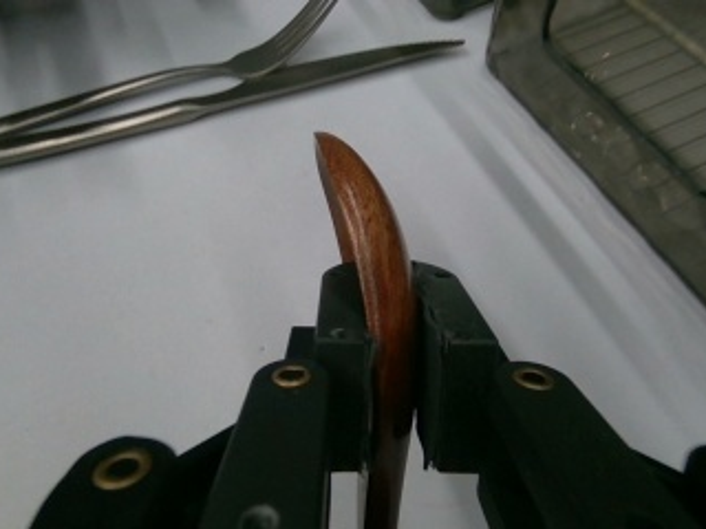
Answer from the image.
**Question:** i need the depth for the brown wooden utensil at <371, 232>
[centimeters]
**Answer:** It's roughly 8.4 cm from the lens.

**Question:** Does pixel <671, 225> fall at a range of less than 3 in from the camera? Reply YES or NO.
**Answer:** NO

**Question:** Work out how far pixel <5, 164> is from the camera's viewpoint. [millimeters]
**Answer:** 207 mm, roughly.

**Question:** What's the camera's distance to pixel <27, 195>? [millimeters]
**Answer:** Maybe 200 mm.

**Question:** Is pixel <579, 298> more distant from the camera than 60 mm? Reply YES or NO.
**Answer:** YES

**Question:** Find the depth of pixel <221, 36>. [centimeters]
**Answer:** It's about 24.0 cm away.

